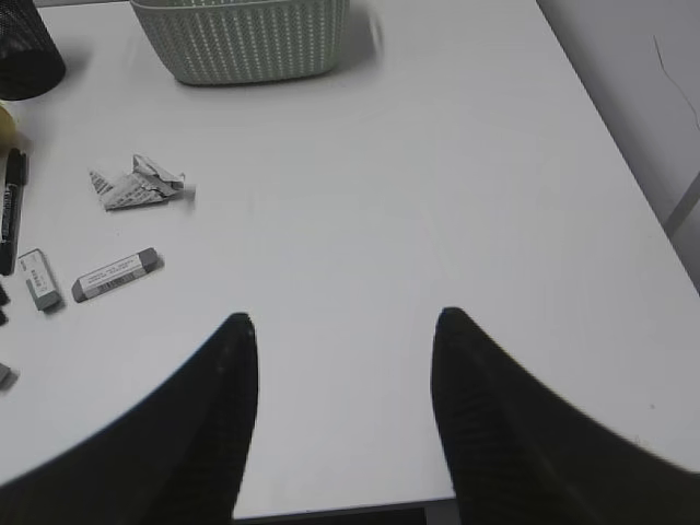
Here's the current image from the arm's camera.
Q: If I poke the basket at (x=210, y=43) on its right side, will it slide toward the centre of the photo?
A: No.
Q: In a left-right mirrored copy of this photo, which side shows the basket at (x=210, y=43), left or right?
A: Right.
